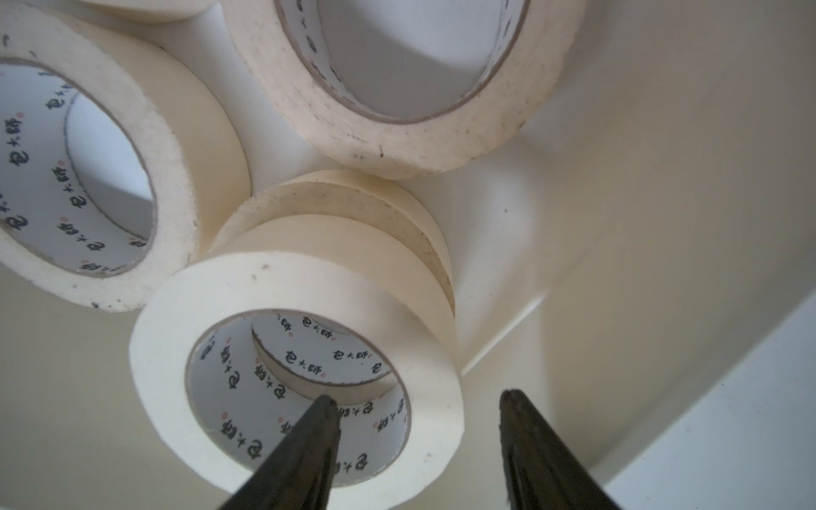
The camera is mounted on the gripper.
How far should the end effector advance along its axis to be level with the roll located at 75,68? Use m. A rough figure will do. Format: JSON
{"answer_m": 0.05}
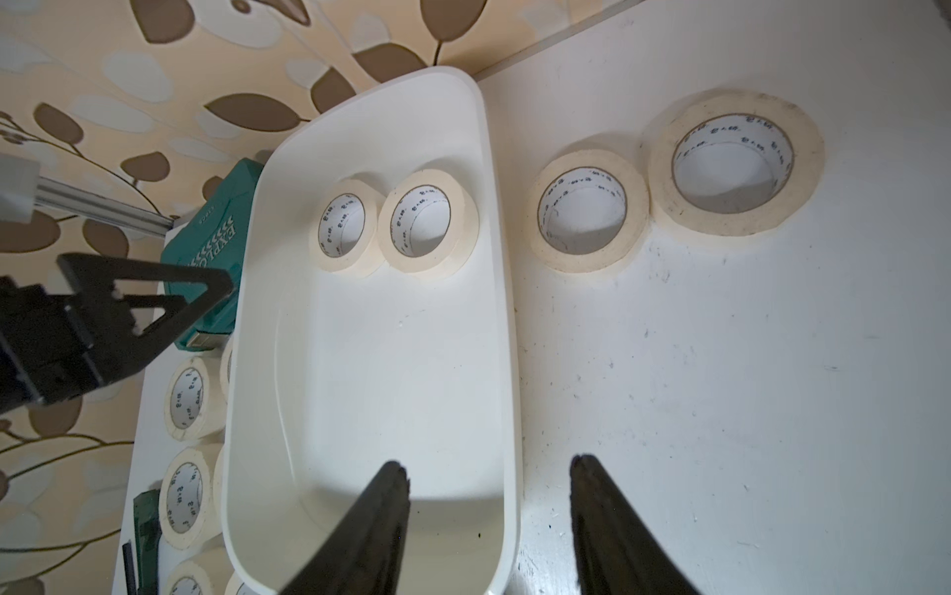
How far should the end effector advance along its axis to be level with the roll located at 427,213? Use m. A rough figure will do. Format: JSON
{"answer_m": 0.35}
